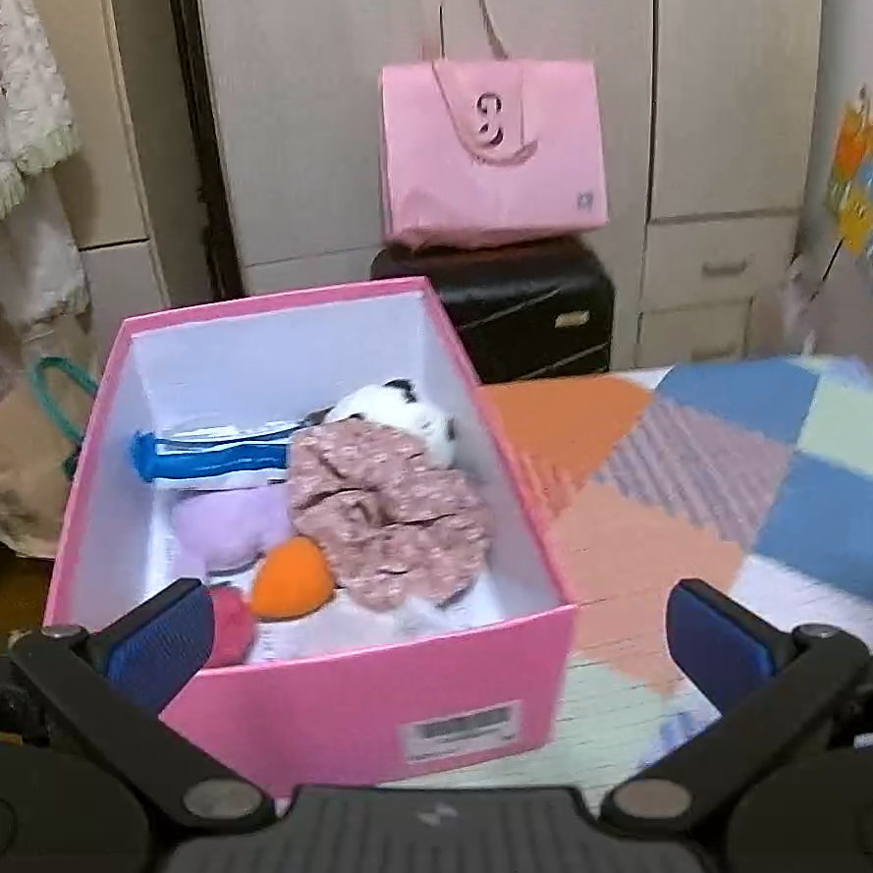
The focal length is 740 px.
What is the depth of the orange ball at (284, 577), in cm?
39.1
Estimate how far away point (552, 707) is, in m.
0.29
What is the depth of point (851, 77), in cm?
101.1
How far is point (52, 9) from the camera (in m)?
0.92
